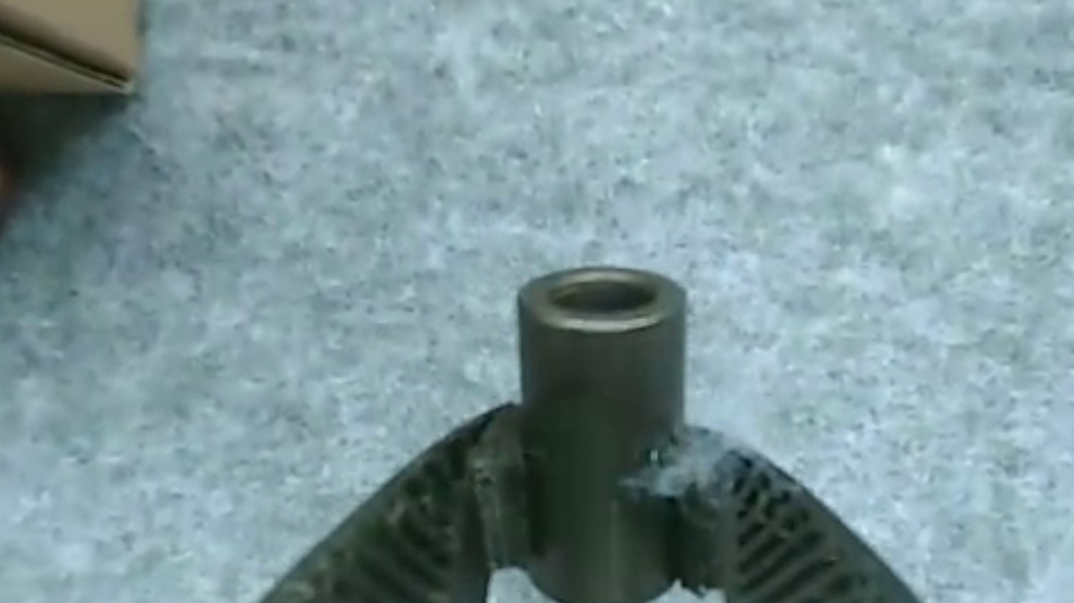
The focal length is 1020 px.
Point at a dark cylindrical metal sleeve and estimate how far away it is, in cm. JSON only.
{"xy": [604, 331], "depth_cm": 10.3}
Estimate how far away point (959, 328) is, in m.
0.157
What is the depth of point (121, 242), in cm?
15.7
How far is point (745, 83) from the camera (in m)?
0.158
